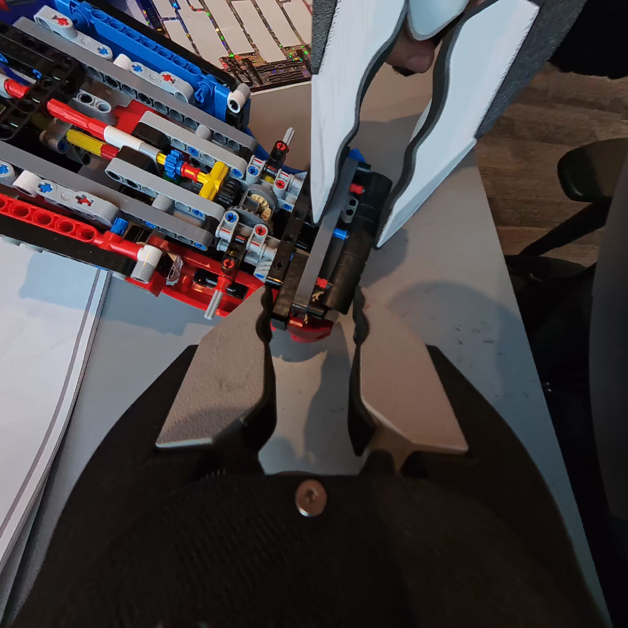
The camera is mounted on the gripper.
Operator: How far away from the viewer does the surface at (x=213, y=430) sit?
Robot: 65 mm.
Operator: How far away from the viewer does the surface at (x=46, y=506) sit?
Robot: 138 mm.
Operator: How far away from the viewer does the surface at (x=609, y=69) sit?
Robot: 216 mm.
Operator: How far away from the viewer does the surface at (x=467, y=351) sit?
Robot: 206 mm.
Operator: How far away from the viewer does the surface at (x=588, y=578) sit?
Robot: 176 mm.
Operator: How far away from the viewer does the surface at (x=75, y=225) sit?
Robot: 110 mm.
